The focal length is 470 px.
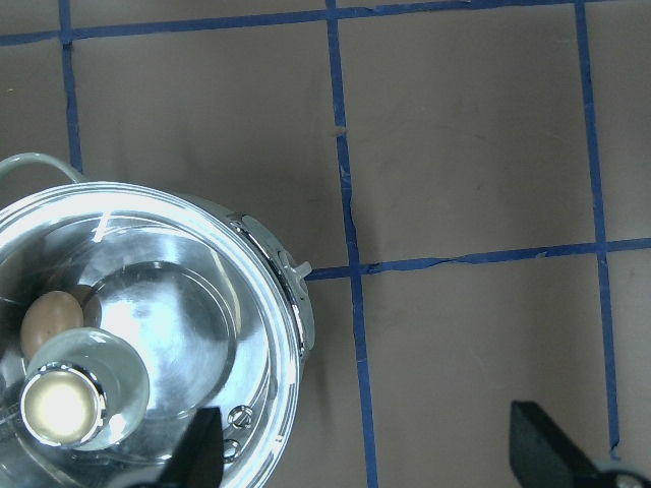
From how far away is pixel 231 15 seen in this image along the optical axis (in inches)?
16.93

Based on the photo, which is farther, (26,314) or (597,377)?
(597,377)

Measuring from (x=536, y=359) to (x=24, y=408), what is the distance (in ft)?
1.334

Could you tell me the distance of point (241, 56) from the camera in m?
0.431

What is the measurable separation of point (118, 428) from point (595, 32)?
20.01 inches

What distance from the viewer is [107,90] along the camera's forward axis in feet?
1.399

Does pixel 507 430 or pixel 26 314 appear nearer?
pixel 26 314

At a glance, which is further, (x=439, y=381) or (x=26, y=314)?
(x=439, y=381)

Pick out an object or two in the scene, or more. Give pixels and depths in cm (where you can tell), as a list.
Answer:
- small tan-brown oval egg (49, 312): 35.2 cm
- round clear glass lid (183, 304)

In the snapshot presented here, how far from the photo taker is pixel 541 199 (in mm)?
443

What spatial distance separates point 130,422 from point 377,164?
291 millimetres

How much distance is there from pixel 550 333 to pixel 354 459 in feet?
0.715

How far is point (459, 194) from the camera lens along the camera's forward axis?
1.444 ft

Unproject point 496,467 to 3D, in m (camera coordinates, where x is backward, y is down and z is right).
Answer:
(-0.444, 0.210, 0.159)

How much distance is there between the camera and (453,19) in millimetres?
438

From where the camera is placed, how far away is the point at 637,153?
0.446 metres

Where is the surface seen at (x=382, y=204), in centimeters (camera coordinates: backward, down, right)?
(-43.8, -3.6, 5.1)

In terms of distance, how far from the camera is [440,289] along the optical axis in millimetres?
440
